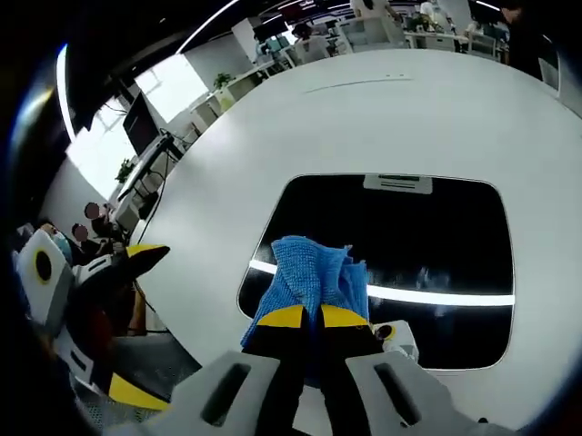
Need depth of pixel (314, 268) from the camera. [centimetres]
approx. 11.3cm

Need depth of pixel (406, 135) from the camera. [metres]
approx. 0.201m

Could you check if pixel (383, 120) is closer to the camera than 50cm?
yes

